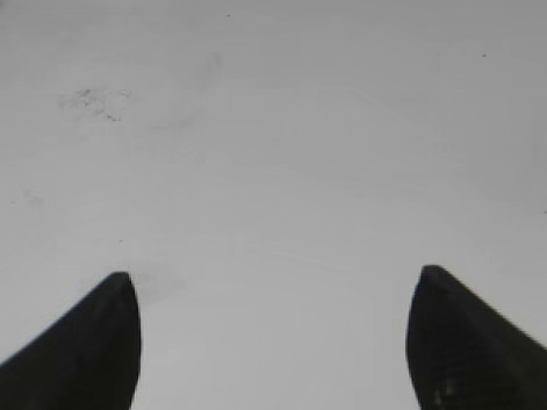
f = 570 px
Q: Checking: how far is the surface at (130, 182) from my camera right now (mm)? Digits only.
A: 425
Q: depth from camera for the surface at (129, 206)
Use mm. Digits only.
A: 412
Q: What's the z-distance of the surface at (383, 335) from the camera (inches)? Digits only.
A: 13.8
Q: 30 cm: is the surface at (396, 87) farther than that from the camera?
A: yes
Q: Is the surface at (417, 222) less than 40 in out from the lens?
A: yes
